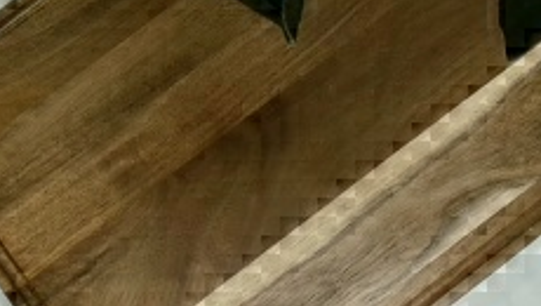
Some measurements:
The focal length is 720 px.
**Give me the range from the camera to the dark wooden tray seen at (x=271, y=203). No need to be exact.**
About 44 centimeters.

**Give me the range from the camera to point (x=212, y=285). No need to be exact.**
About 43 centimeters.

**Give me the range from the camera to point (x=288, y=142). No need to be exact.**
About 44 centimeters.

